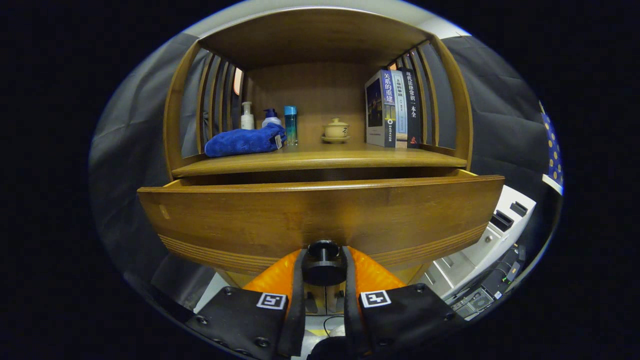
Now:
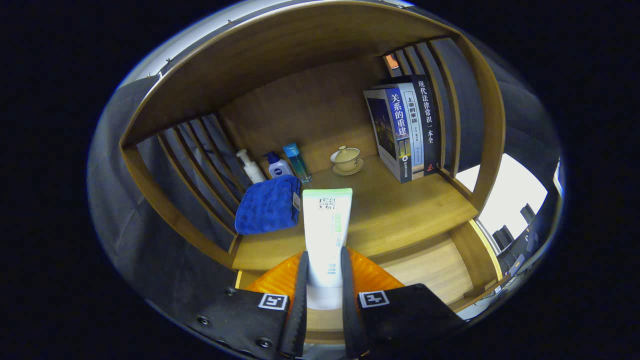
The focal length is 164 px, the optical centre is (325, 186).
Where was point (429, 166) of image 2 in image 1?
[412, 139]
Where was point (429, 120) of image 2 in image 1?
[412, 98]
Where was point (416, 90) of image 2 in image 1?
[403, 76]
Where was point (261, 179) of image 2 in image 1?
[250, 128]
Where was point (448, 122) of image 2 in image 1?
[427, 97]
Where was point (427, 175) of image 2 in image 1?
[410, 147]
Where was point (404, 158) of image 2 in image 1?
[389, 121]
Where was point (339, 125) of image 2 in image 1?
[337, 106]
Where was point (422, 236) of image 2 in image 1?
[410, 159]
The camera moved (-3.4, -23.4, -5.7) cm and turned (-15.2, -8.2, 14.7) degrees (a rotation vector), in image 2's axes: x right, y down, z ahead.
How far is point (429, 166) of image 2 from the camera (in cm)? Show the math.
Same point in image 1: (412, 139)
Lens distortion: too large to triangulate
Estimated depth ≈ 33.7 cm
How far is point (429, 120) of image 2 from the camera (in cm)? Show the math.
Same point in image 1: (412, 98)
Lens distortion: too large to triangulate
Estimated depth ≈ 26.2 cm
